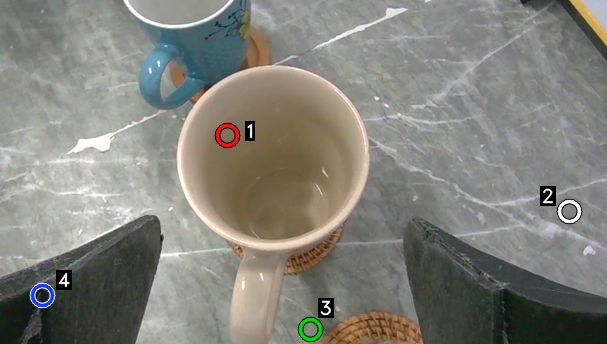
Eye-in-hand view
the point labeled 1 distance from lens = 23.7 cm
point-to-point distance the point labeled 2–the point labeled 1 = 28.4 cm
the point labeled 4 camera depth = 8.2 cm
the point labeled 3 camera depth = 31.3 cm
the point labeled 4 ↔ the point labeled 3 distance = 25.6 cm
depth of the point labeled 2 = 34.0 cm
